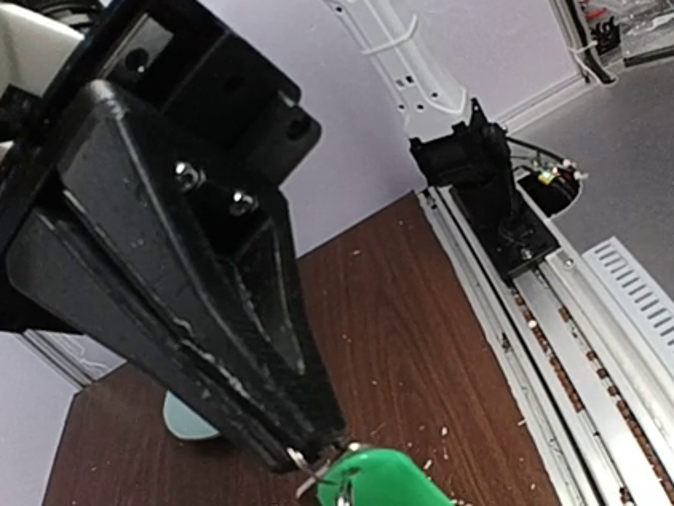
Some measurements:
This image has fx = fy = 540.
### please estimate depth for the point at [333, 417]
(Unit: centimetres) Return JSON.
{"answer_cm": 10.1}

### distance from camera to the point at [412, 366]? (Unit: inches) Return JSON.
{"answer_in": 20.1}

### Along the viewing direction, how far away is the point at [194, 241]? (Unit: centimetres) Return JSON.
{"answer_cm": 10.0}

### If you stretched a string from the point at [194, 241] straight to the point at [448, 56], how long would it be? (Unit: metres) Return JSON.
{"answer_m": 0.672}

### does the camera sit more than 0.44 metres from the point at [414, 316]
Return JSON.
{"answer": true}

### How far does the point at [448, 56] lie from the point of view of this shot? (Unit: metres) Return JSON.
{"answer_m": 0.691}

